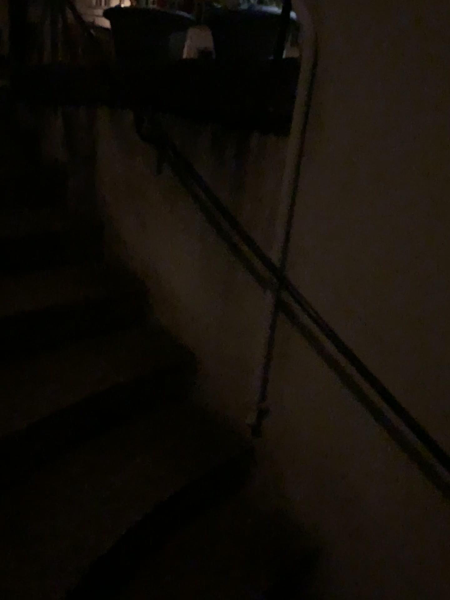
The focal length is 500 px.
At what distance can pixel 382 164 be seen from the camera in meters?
1.20

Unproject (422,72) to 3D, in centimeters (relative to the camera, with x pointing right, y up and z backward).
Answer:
(43, 48, -110)

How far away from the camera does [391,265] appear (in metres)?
1.23

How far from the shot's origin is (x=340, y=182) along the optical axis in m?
1.30

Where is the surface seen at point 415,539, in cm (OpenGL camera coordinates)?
(49, -63, -130)

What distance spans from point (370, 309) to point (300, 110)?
1.82 feet

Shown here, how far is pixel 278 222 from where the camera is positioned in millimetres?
1459

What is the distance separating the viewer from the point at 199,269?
5.81ft

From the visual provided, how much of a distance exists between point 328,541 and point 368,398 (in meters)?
0.51

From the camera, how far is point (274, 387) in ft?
5.22

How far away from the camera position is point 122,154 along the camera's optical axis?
2.00 metres

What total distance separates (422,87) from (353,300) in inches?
20.8

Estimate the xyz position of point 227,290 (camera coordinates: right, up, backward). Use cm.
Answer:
(1, 1, -169)

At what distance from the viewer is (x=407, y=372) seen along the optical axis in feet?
4.09

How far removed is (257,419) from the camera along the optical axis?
167 centimetres

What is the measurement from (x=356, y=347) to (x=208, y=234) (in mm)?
640

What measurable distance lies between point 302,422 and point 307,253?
52cm
